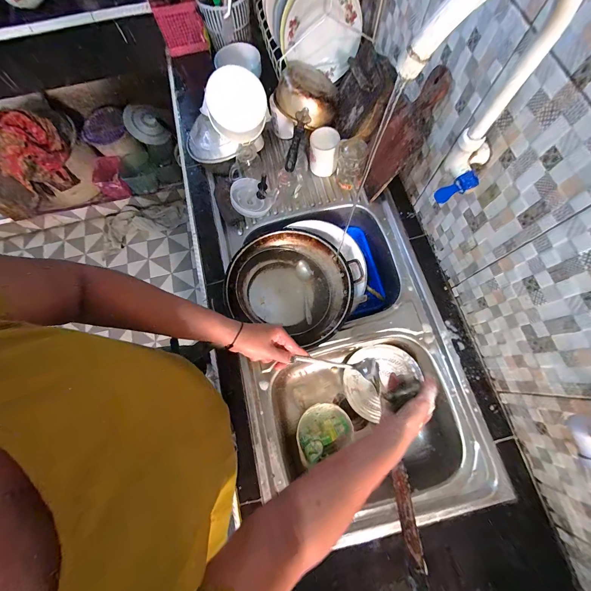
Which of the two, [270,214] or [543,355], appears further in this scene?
[270,214]

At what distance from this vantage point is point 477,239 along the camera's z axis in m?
0.538

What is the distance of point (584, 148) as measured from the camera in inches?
13.07

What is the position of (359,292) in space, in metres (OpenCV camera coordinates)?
(0.176, -0.009, 0.726)

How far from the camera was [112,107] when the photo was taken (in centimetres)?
147.3

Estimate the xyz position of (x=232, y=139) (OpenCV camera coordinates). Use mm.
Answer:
(-178, -438, 740)

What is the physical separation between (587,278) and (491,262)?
0.163 meters

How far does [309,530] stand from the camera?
1.149ft

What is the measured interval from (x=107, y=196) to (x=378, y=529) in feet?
6.918

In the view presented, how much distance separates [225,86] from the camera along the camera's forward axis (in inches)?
25.03

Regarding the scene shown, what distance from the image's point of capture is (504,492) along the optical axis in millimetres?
535

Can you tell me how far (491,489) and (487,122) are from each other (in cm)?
68.3

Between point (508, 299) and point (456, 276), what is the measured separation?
14.7cm

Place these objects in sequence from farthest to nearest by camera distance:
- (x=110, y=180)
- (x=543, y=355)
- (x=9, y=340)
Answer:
(x=110, y=180) > (x=543, y=355) > (x=9, y=340)

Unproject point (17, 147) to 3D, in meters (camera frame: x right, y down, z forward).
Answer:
(-1.415, -0.751, 1.343)

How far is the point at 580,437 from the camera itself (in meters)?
0.340

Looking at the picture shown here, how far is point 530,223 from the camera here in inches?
16.60

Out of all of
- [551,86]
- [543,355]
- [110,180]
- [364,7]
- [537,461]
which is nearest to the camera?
[551,86]

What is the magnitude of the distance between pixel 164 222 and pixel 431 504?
1.918 meters

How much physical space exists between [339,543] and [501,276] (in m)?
0.615

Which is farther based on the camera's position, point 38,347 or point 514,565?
point 514,565

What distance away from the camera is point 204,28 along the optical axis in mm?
912

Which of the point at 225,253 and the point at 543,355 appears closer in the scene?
the point at 543,355
